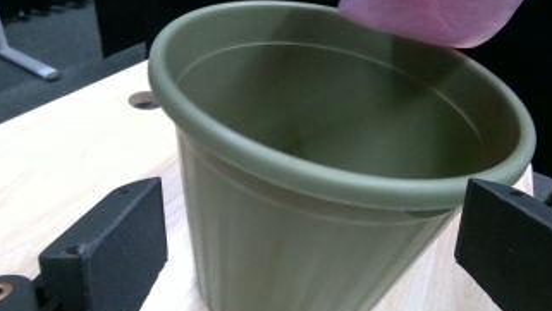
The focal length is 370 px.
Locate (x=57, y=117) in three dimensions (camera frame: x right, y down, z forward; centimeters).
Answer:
(-26.9, -4.6, 46.2)

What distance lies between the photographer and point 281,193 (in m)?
0.16

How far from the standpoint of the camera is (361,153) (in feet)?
1.07

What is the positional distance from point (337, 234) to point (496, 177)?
73mm

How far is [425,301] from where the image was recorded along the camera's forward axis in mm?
334

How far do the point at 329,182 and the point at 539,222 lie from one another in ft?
0.24

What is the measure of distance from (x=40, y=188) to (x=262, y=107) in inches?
9.34

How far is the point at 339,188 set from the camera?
13.9 cm

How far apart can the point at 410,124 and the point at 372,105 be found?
37 mm

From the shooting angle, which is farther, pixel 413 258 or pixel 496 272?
pixel 413 258

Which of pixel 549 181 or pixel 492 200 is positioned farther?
pixel 549 181

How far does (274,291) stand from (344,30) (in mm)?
212

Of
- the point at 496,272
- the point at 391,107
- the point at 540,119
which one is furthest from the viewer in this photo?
the point at 540,119

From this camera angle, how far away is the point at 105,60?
1995 mm

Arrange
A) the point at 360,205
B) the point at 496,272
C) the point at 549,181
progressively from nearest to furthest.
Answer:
the point at 496,272 < the point at 360,205 < the point at 549,181

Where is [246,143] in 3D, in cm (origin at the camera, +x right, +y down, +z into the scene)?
(-1.1, -0.5, 14.7)

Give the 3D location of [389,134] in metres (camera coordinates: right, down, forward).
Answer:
(0.093, -0.017, 0.307)

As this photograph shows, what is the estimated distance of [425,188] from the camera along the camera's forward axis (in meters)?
0.14

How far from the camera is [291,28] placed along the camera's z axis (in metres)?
0.31

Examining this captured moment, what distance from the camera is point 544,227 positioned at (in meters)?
0.07

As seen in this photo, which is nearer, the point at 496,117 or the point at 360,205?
the point at 360,205

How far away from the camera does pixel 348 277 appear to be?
19.8 cm

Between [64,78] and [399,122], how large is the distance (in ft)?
6.24
